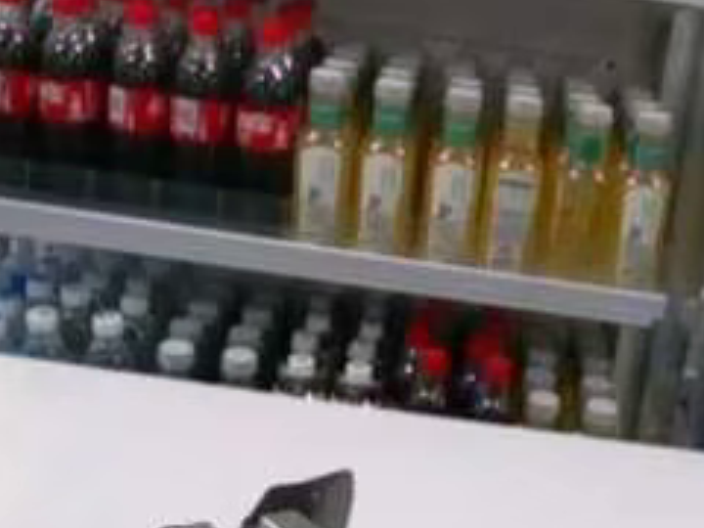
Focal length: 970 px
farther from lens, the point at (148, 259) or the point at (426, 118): the point at (148, 259)
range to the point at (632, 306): 1.056 m
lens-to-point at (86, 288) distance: 1.260 m
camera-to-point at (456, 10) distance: 1.346 m
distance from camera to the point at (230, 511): 0.461 m
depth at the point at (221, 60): 1.078 m
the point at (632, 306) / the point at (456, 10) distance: 0.523 m
